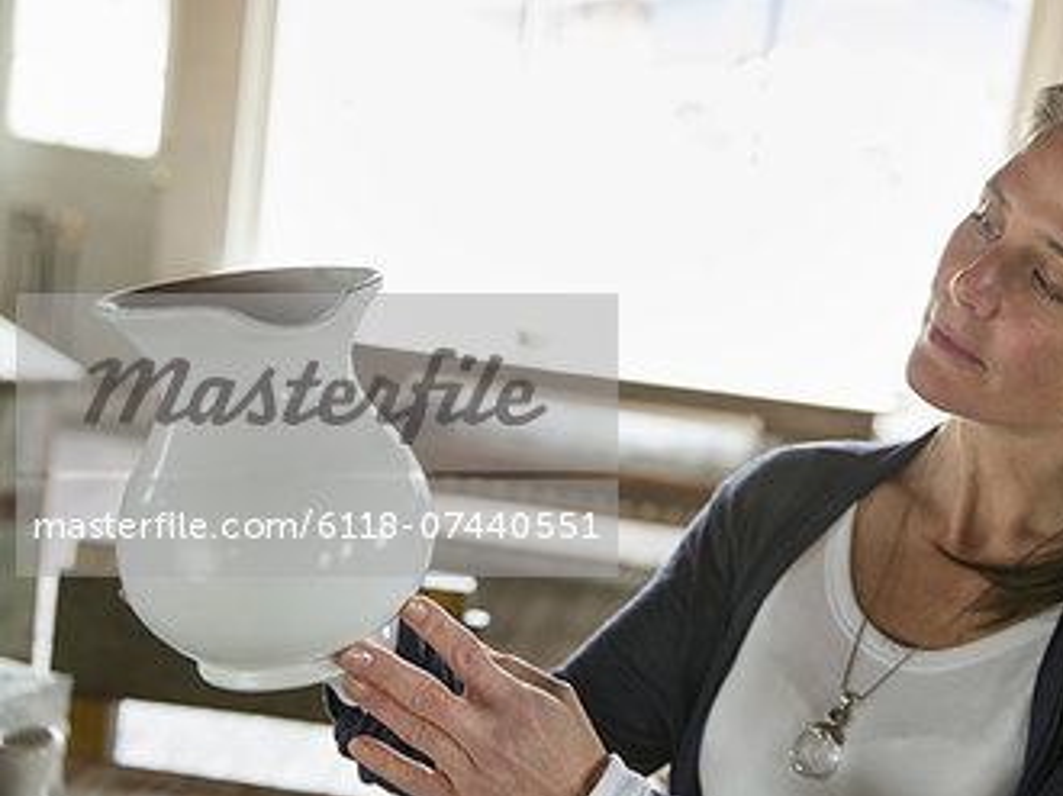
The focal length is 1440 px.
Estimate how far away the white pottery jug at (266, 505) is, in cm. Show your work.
Opposite edges: (266, 269), (266, 691)
Physical size: about 22.5 cm
Size in pixels = 691 - 269 = 422 px
Depth = focal length * physical size / size in pixels = 1440 * 22.5 / 422 = 76.8 cm
